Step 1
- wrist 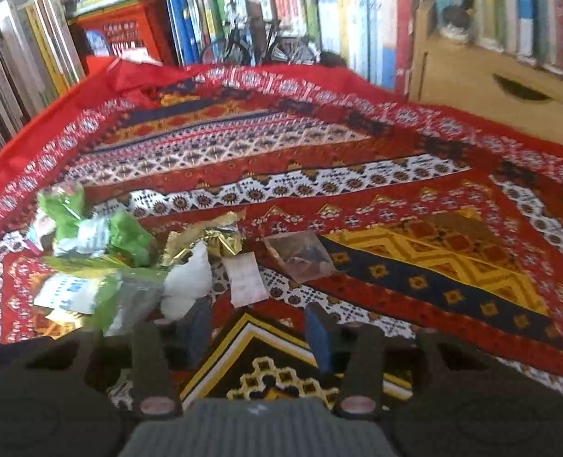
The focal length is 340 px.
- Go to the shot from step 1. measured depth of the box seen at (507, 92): 11.8 in
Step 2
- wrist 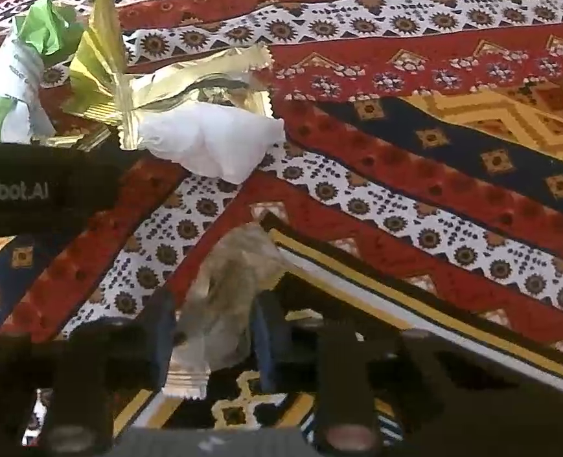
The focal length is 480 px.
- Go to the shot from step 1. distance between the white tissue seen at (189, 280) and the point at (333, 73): 12.8 in
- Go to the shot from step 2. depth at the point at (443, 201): 7.7 in
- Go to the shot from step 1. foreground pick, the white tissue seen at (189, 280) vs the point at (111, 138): The white tissue seen at (189, 280)
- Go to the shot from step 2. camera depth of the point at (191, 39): 9.5 in
